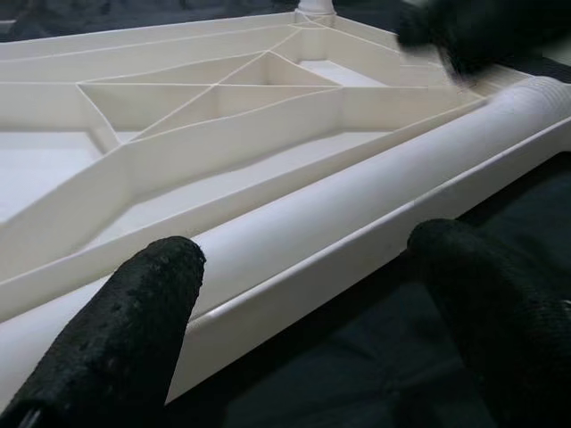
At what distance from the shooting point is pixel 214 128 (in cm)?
21.4

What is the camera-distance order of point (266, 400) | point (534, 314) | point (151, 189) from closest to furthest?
1. point (534, 314)
2. point (266, 400)
3. point (151, 189)

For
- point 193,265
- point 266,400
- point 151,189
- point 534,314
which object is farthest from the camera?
point 151,189

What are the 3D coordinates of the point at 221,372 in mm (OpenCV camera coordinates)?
(-26, 62, 138)

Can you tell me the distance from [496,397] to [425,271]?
3.5 cm

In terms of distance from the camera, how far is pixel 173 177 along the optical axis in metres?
0.214

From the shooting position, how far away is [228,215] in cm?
15.9

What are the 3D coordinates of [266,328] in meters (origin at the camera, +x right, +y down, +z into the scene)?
(-0.009, 0.049, 0.150)

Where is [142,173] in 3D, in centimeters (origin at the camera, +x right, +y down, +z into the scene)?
(-8.2, -2.1, 20.1)

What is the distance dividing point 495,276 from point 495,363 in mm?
16

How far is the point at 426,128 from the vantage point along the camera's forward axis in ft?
0.697

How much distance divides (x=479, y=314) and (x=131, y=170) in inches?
7.08

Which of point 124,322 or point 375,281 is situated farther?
point 375,281

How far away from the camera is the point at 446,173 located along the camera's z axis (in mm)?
183

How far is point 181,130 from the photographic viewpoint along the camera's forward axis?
0.669 feet

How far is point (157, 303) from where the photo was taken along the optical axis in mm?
73

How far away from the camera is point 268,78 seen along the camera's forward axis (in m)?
0.321

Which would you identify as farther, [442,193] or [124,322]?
[442,193]

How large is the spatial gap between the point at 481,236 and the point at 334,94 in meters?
0.197

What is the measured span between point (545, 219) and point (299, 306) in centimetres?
17.5

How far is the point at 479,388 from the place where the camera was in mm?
73

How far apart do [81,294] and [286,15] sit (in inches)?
15.35

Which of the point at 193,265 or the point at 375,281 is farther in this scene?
the point at 375,281
